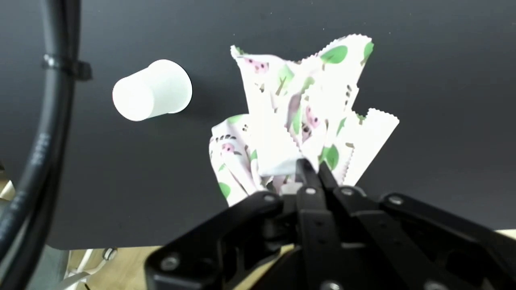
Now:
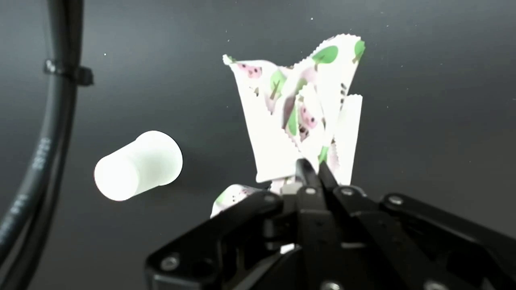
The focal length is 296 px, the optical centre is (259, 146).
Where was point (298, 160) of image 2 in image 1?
moved
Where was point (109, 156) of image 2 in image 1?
[126, 80]
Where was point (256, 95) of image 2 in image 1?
moved
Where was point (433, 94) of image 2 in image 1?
[437, 22]
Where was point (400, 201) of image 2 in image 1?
on the gripper
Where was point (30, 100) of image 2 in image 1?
[42, 29]
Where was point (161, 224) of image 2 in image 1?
[173, 151]
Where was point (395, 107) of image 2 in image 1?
[398, 36]
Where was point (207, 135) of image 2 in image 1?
[215, 65]
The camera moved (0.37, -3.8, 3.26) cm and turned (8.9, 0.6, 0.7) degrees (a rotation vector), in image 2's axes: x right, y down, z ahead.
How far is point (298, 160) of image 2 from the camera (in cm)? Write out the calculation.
Match in image 1: it moved, so can't triangulate
Depth by eye ≈ 16.5 cm
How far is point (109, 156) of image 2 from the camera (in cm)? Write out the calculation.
Match in image 1: (126, 80)
Lens distortion: small
Corrected for the turn = (126, 80) rotated by (-8.9, -0.6, -0.7) degrees = (125, 128)
Disparity in y = 128 - 156 = -28 px
Pixels from centre = 128 - 146 = -18 px
Depth = (focal length × move down - pixels from centre × move ahead) / disparity = (296 × (-3.8) - (-18) × 3.26) / (-28) = (-1124.8 - (-58.68)) / (-28) = -1066.12 / (-28) = 38.1 cm
